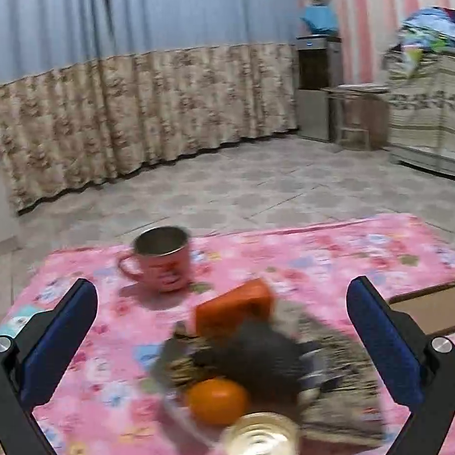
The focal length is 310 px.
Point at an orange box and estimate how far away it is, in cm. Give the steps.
Pixel: (234, 306)
Opposite edges: (193, 324), (274, 294)
Size in pixels = √((274 − 193)² + (324 − 294)²) = 86 px
Real size ≈ 8.6 cm
Distance = focal length × real size ÷ size in pixels = 310 × 8.6 ÷ 86 = 31.0 cm
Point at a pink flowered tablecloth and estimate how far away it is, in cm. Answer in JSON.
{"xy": [91, 414], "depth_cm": 22.2}
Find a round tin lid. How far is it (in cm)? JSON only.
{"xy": [260, 442], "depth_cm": 19.1}
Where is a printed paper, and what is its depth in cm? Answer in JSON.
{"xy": [348, 395], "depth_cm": 19.3}
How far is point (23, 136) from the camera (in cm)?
181.4
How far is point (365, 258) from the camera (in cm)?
40.8
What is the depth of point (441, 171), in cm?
173.1
